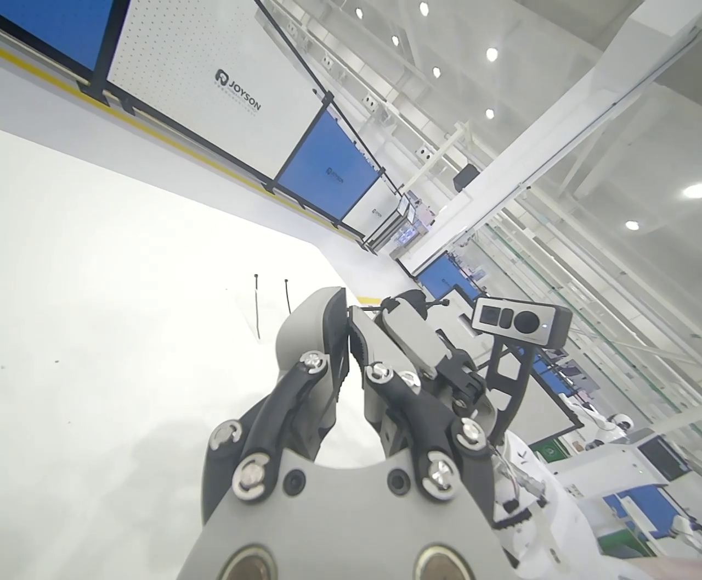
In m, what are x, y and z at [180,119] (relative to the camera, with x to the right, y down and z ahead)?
(-1.087, -1.232, 1.621)

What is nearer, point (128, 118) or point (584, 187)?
point (128, 118)

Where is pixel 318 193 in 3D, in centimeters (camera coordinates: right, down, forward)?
(-27.6, -122.5, 270.3)

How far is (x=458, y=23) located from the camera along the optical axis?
116.46 inches

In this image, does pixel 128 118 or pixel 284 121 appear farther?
pixel 284 121

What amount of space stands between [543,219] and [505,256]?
747mm

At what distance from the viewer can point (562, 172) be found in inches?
131.50

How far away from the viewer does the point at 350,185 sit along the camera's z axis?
9.299ft

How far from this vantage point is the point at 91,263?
0.832ft

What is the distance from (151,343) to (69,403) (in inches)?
3.13

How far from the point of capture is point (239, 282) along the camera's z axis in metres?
0.408

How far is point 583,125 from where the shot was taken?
2045 millimetres

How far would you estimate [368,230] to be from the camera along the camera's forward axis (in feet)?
12.253

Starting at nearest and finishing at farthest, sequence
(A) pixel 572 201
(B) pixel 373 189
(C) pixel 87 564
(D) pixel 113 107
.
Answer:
(C) pixel 87 564, (D) pixel 113 107, (B) pixel 373 189, (A) pixel 572 201

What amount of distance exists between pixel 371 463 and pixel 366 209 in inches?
131.74

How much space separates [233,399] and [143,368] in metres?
0.089

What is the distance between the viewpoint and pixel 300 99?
188.1 centimetres

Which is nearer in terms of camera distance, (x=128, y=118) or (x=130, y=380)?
(x=130, y=380)

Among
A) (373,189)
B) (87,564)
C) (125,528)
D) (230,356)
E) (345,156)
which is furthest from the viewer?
(373,189)

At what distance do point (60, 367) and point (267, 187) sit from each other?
97.16 inches

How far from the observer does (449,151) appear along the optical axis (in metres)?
4.179

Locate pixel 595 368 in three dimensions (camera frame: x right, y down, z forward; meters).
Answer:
(3.915, 0.971, 3.797)

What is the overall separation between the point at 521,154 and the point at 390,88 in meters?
3.372
